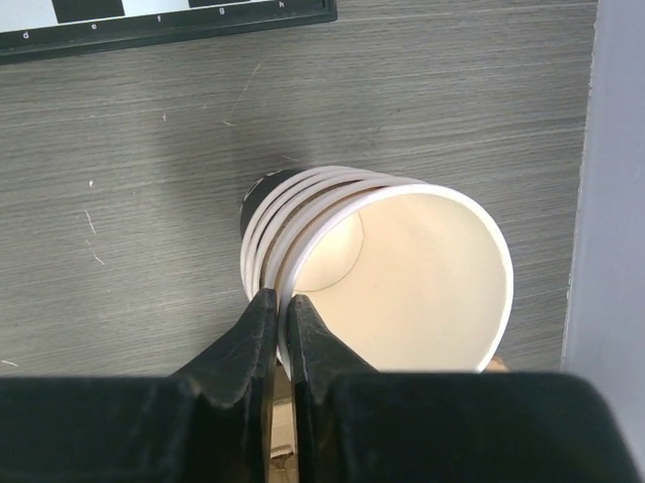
How far is the surface at <439, 65> located from the surface at <207, 172>?
A) 29.2 centimetres B) 18.0 centimetres C) 11.1 centimetres D) 47.4 centimetres
Answer: B
Looking at this photo, what's the depth of the surface at <439, 65>?
A) 16.0 centimetres B) 32.1 centimetres
Answer: B
camera to the surface at <587, 424> distance pls
A) 1.9 centimetres B) 3.3 centimetres C) 5.5 centimetres
Answer: B
Please tell me the depth of the surface at <207, 172> as seen from the camera.
A) 29.3 centimetres B) 55.1 centimetres C) 103.6 centimetres D) 15.6 centimetres
Answer: A
Work out how far the surface at <78, 145> is from the camera's viewpoint.
A) 3.5 centimetres B) 26.6 centimetres C) 6.8 centimetres D) 13.5 centimetres
Answer: B
